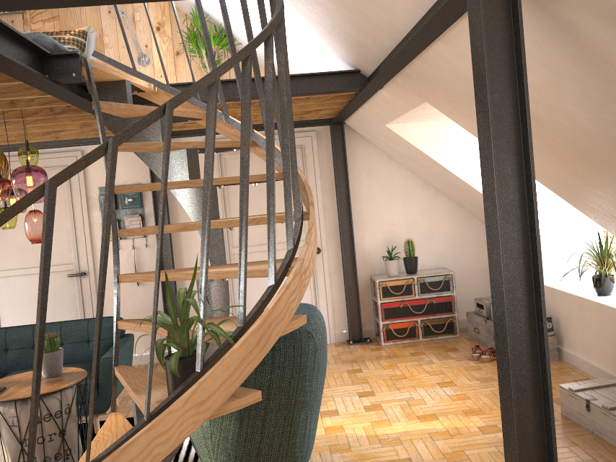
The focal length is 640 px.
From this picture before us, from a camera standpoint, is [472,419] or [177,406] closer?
[177,406]

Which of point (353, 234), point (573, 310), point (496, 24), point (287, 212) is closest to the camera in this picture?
point (496, 24)

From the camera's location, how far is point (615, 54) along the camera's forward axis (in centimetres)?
222

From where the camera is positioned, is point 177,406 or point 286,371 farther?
point 286,371

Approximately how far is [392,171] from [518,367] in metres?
4.88

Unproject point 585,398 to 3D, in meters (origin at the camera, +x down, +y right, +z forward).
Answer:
(1.06, 1.77, 4.06)

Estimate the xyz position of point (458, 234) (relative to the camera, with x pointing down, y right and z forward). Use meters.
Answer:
(0.04, 1.66, 7.03)

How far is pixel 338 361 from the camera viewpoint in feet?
20.4

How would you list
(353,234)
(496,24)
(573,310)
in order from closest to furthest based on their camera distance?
1. (496,24)
2. (573,310)
3. (353,234)

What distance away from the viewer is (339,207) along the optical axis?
22.2 feet

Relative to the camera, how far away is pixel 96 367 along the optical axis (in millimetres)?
2318

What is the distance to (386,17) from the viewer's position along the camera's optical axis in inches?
128

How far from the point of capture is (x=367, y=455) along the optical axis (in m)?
4.01

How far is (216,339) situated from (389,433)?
2.22m

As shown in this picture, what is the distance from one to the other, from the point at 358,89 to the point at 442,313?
3052 mm

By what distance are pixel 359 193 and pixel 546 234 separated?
2.02 meters

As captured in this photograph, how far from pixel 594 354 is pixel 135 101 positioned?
397 centimetres

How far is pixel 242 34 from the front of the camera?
584cm

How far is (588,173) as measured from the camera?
11.5 ft

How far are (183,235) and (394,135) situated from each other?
2.52 m

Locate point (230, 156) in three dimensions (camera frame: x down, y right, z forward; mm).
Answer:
(-797, -822, 6783)

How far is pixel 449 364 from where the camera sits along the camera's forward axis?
5767 mm

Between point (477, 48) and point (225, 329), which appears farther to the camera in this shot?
point (225, 329)
